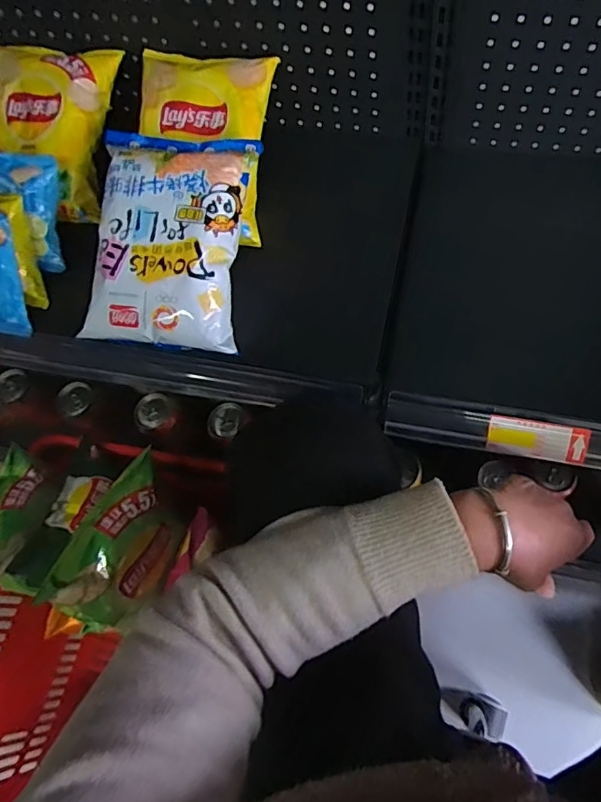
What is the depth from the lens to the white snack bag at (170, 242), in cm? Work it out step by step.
Edges: (181, 141), (157, 346)
Actual span across the view: about 21.6 cm
Apparent span = sqrt((181 - 157)^2 + (346 - 141)^2) = 206 px
Focal length: about 500 px
Distance from the camera = focal length * actual span / apparent span = 500 * 21.6 / 206 = 52.4 cm
